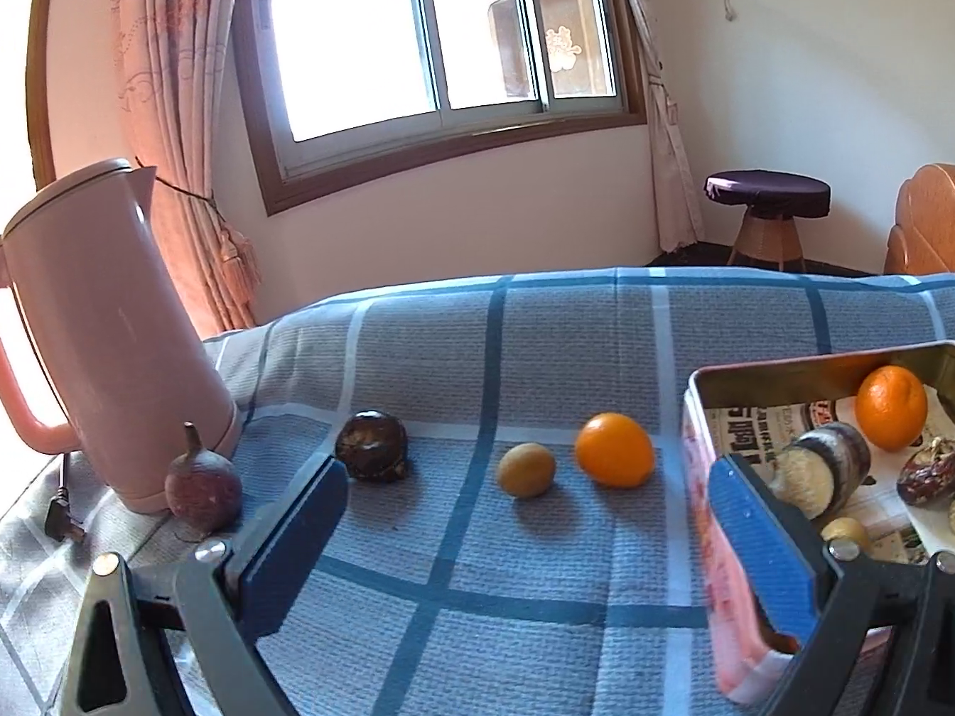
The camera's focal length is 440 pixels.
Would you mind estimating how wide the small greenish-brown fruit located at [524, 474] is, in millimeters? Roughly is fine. 28 mm.
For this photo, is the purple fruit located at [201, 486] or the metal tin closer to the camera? The metal tin.
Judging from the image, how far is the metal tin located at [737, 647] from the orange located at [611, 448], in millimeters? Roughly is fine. 111 mm.
